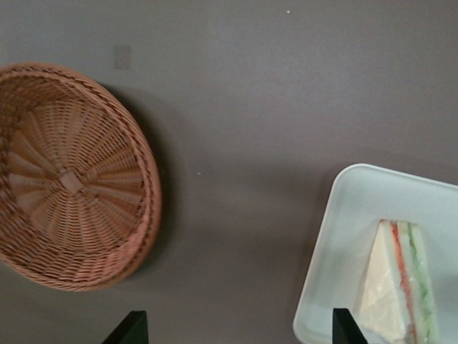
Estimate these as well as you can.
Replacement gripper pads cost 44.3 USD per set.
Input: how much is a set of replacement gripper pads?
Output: A set costs 44.3 USD.
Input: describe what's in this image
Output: A round brown wicker basket sits on the left of a grey surface, with a white tray holding a wedge-shaped sandwich at the lower right and two dark gripper fingers at the bottom edge.
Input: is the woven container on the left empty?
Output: Yes, it's empty.
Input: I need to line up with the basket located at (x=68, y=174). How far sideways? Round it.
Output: Left 26 cm
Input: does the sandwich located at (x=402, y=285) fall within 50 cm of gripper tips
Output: Yes
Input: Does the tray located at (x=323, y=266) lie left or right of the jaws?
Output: Right
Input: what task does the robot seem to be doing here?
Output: Probably moving food between containers.
